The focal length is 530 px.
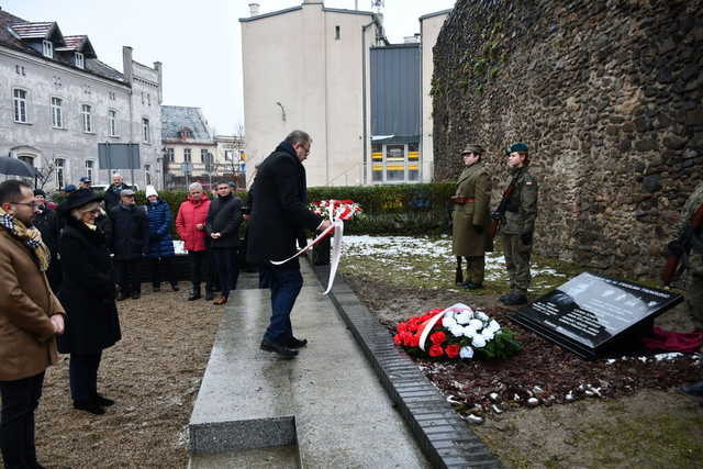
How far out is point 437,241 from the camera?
1445 cm

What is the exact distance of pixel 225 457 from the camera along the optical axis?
10.9 feet

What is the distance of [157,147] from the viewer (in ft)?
130

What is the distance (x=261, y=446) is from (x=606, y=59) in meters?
7.95

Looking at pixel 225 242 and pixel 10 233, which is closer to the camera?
pixel 10 233

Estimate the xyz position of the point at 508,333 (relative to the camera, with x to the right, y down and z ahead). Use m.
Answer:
(1.38, 0.87, 4.67)

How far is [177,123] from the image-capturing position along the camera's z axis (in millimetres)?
69500

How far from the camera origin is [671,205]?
7.23 meters

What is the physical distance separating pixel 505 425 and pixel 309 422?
1278 millimetres

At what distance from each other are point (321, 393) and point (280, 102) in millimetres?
27787

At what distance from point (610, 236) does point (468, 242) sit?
2.64 meters

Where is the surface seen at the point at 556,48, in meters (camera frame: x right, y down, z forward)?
(3.84, -3.48, 9.96)

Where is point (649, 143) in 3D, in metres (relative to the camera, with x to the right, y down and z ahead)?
(4.24, -1.30, 7.56)

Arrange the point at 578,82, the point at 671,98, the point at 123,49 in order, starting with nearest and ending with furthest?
the point at 671,98 < the point at 578,82 < the point at 123,49

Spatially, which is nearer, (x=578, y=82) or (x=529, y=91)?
(x=578, y=82)

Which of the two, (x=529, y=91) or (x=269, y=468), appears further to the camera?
(x=529, y=91)

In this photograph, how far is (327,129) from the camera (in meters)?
30.0

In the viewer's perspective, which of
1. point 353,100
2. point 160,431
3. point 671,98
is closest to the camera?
point 160,431

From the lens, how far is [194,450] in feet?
11.1

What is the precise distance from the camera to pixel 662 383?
3990 mm

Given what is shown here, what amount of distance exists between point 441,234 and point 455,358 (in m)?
11.6

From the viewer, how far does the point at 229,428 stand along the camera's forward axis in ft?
11.1

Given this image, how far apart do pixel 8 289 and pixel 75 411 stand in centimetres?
180
